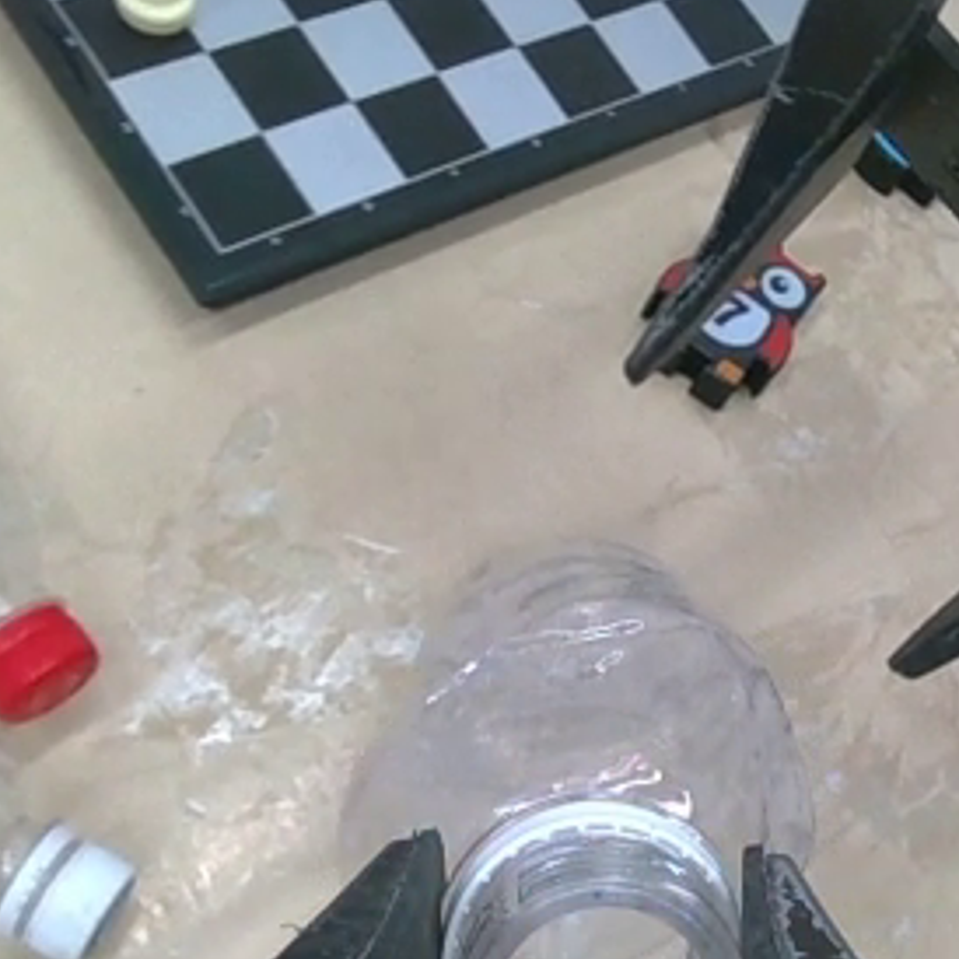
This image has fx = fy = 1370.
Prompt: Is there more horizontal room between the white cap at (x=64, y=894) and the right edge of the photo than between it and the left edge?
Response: Yes

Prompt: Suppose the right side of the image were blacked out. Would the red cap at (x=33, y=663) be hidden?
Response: No

